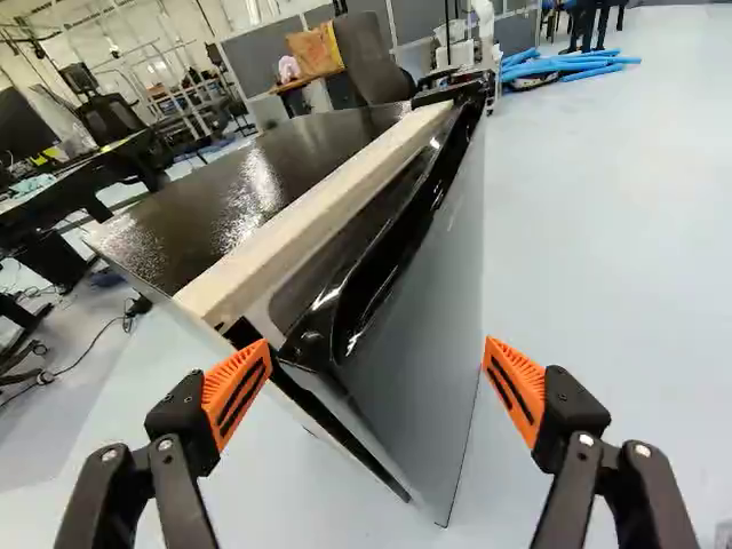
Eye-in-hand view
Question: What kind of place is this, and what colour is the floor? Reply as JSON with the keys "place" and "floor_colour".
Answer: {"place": "indoor workshop or lab", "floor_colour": "pale grey"}

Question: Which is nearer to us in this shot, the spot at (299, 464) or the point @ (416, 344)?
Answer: the point @ (416, 344)

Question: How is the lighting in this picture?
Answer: Bright, with glare on glossy surfaces

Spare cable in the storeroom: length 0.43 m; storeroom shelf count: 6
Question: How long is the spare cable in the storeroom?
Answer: The spare cable in the storeroom is 0.43 m long.

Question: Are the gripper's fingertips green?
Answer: No, the gripper's fingertips are orange.

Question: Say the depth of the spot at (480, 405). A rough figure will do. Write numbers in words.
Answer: eight hundred thirty-seven millimetres

